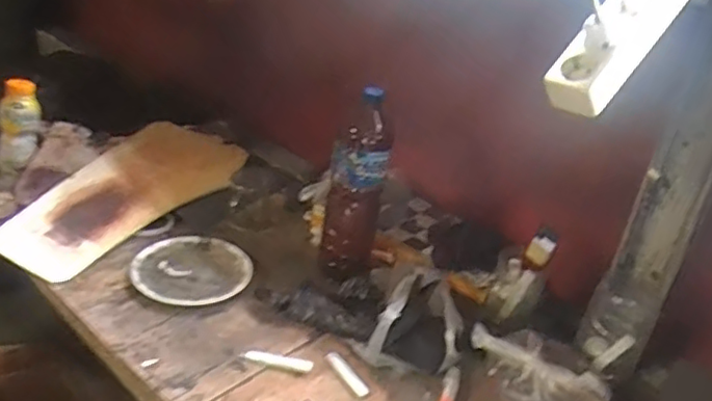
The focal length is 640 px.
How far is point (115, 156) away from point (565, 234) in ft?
2.575

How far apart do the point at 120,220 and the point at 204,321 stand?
10.22 inches

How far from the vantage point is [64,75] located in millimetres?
1324

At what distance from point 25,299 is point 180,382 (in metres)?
1.155

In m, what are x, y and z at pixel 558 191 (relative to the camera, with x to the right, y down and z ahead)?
(0.333, -0.015, 1.042)

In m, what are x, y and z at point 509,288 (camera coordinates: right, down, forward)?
(0.224, 0.128, 0.929)

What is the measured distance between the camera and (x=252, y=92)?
1.575 meters

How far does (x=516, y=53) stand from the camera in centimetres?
135.2

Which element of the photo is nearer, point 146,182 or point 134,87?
point 146,182

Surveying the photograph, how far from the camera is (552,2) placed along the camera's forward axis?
4.230ft

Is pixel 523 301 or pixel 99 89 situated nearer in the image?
pixel 523 301

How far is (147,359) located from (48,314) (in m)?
1.093

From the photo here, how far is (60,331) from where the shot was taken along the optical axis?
1.724m

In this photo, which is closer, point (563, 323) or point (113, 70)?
point (563, 323)

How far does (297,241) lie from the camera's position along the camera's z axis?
1.087 metres

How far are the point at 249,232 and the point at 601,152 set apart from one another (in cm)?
59.7

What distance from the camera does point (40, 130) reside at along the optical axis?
42.92 inches

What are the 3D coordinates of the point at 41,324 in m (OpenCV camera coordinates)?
(-0.848, 0.334, 1.723)

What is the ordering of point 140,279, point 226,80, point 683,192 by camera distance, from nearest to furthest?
point 683,192, point 140,279, point 226,80

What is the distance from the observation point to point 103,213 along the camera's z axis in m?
1.021

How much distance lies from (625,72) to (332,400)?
0.516 metres

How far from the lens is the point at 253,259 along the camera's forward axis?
1.005 m

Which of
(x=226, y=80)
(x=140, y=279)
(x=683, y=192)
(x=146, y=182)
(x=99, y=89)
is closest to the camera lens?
(x=683, y=192)
